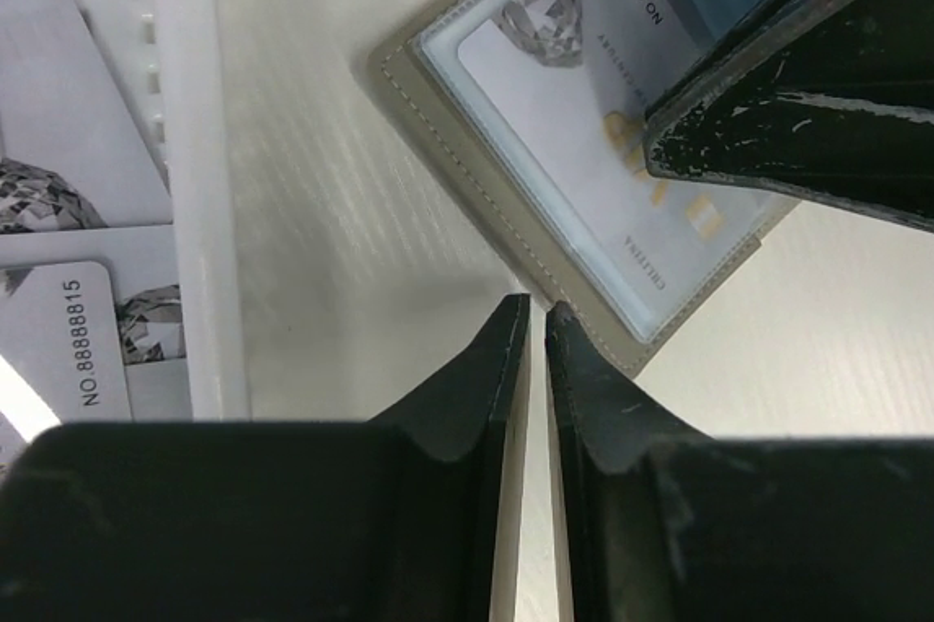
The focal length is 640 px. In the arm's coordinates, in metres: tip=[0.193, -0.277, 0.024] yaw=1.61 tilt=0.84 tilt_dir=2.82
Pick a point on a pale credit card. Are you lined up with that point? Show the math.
Pale credit card: pixel (59, 341)
Going straight down, the gripper lands at: (516, 306)
Gap right in the picture ≈ -0.095 m
Gap up in the picture ≈ 0.002 m
Picture right, in the arm's axes = (cos(yaw), sin(yaw)) = (cos(1.61), sin(1.61)) = (-0.039, 0.999)
Picture up, in the arm's axes = (-sin(yaw), cos(yaw)) = (-0.999, -0.039)
Move = gap right × picture right + gap up × picture up = -0.095 × (-0.039, 0.999) + 0.002 × (-0.999, -0.039) = (0.002, -0.095) m
Target = tip + move = (0.193, -0.277) + (0.002, -0.095) = (0.195, -0.372) m
Length of the move = √(0.002² + (-0.095)²) = 0.095 m
Lined up (within 0.02 m)? 0.095 ≥ 0.02, so no
